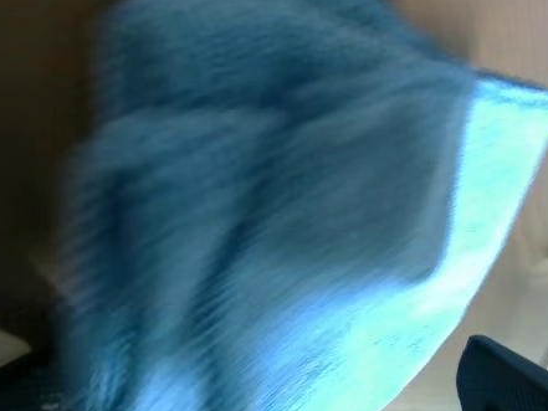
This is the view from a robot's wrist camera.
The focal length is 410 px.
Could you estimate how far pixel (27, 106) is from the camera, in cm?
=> around 7.3 cm
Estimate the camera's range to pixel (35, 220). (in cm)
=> around 8.0 cm
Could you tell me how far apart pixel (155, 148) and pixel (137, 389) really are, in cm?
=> around 5.7 cm
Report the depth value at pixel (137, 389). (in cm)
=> around 9.4 cm
